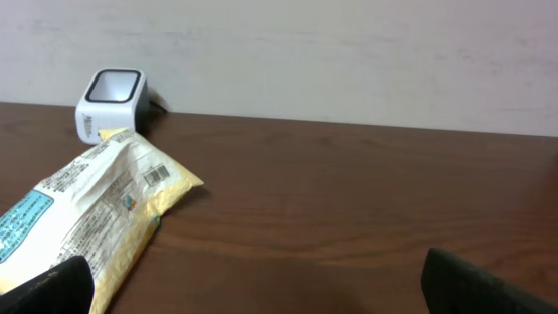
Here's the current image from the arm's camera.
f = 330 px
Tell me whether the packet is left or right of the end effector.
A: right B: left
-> B
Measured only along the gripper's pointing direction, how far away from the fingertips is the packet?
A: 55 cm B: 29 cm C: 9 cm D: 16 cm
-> D
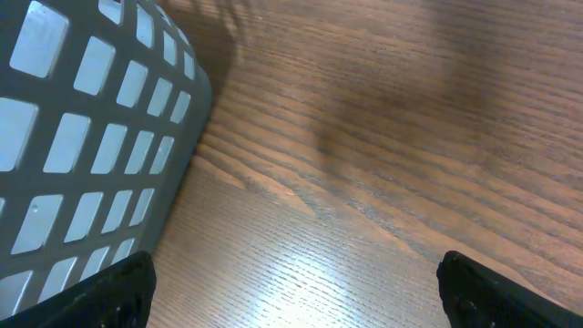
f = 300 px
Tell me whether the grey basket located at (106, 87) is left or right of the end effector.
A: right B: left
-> B
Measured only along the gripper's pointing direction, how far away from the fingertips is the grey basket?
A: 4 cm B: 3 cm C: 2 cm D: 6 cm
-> D
